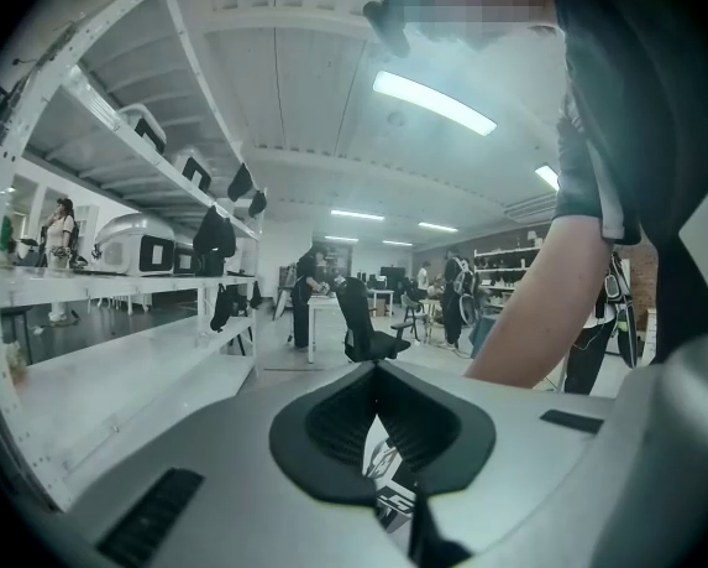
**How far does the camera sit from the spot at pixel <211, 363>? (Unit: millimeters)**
1590 millimeters.

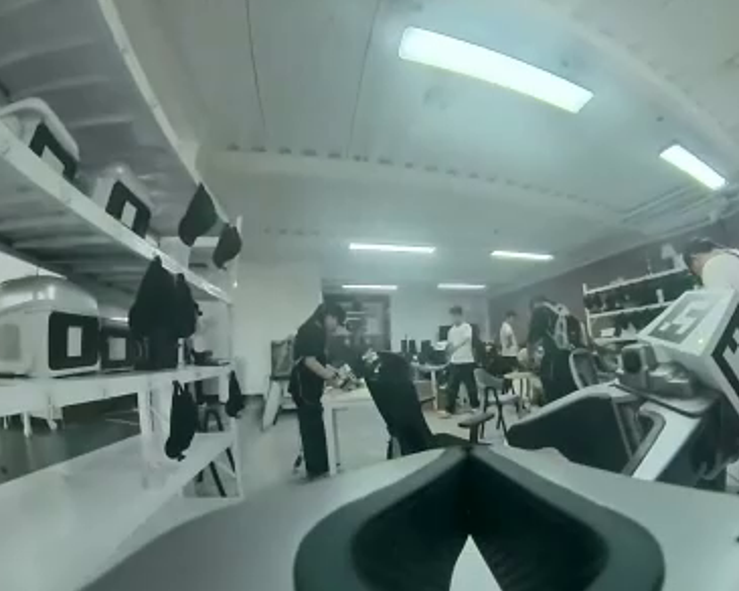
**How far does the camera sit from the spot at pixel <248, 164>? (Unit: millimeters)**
2761 millimeters.

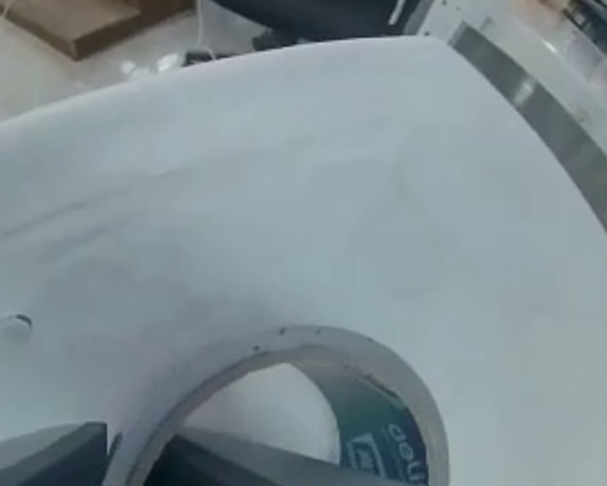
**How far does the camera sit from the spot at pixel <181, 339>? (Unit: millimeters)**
127 millimeters.

